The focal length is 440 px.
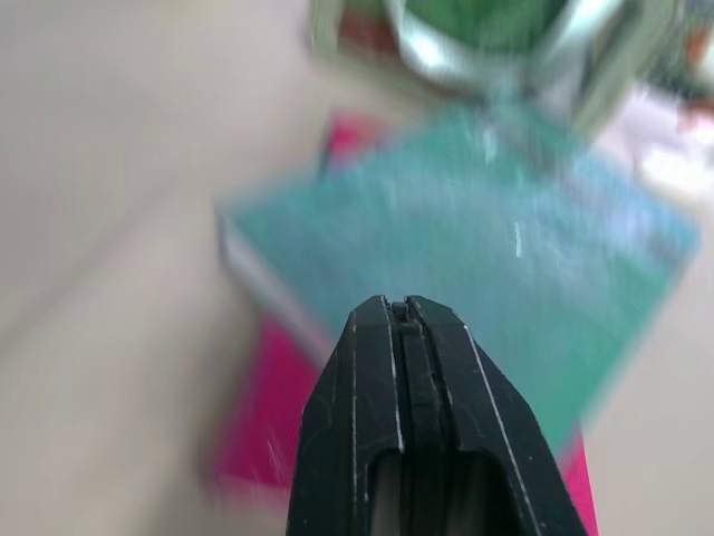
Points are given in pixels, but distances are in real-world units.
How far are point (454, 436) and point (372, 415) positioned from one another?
11mm

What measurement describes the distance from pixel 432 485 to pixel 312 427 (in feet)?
0.060

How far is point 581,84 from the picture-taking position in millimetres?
338

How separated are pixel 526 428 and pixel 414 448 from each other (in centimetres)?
1.5

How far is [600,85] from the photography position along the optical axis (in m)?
0.333

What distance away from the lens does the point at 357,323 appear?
0.245ft

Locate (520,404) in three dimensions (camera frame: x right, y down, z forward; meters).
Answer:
(0.024, 0.019, 0.061)

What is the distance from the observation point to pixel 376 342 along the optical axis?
7.0 centimetres

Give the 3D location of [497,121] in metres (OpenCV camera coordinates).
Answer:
(0.103, -0.104, 0.308)

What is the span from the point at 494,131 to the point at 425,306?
0.835ft

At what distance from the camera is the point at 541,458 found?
0.180 feet

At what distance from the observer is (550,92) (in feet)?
1.128

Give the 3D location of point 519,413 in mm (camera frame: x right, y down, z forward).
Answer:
(23, 20, 60)

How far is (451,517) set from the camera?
0.060 m

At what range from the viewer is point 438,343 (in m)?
0.070

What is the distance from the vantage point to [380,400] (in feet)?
0.200
